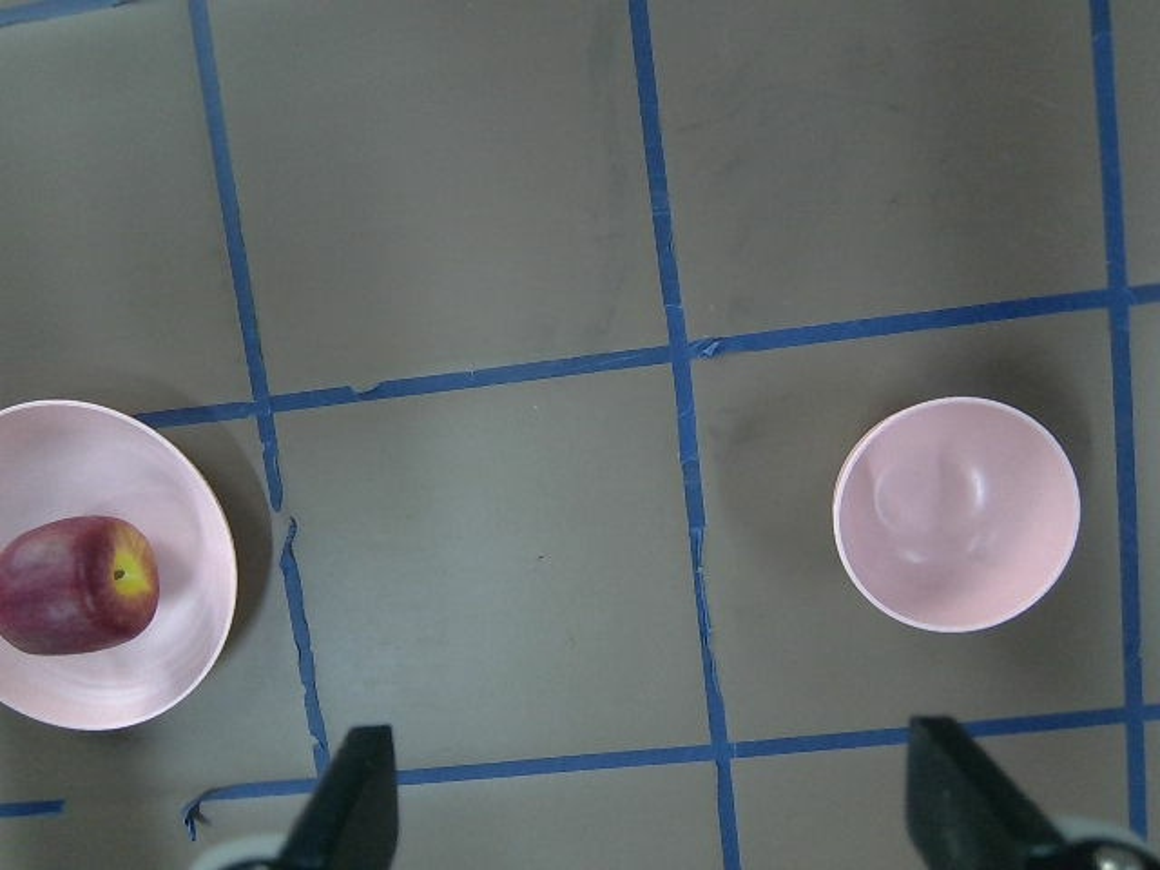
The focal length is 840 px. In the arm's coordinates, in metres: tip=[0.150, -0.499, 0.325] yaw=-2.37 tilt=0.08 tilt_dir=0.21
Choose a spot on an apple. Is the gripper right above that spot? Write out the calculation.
Apple: at (78, 584)
Where the gripper would land: (647, 503)
Gap right in the image ≈ -0.290 m
Gap up in the image ≈ -0.026 m
Image right, in the arm's axes = (cos(yaw), sin(yaw)) = (cos(-2.37), sin(-2.37)) = (-0.717, -0.697)
Image up, in the arm's axes = (-sin(yaw), cos(yaw)) = (0.697, -0.717)
Move = gap right · image right + gap up · image up = -0.290 · (-0.717, -0.697) + (-0.026) · (0.697, -0.717) = (0.190, 0.221) m
Goal = tip + move = (0.150, -0.499) + (0.190, 0.221) = (0.340, -0.278) m
Distance to move = √(0.190² + 0.221²) = 0.291 m
Lined up (within 0.02 m)? 0.291 ≥ 0.02, so no
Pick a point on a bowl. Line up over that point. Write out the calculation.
Bowl: at (956, 513)
Where the gripper would land: (647, 503)
Gap right in the image ≈ 0.171 m
Gap up in the image ≈ -0.008 m
Image right, in the arm's axes = (cos(yaw), sin(yaw)) = (cos(-2.37), sin(-2.37)) = (-0.717, -0.697)
Image up, in the arm's axes = (-sin(yaw), cos(yaw)) = (0.697, -0.717)
Move = gap right · image right + gap up · image up = 0.171 · (-0.717, -0.697) + (-0.008) · (0.697, -0.717) = (-0.128, -0.113) m
Goal = tip + move = (0.150, -0.499) + (-0.128, -0.113) = (0.022, -0.612) m
Distance to move = √((-0.128)² + (-0.113)²) = 0.171 m
Lined up already (within 0.02 m)? 0.171 ≥ 0.02, so no
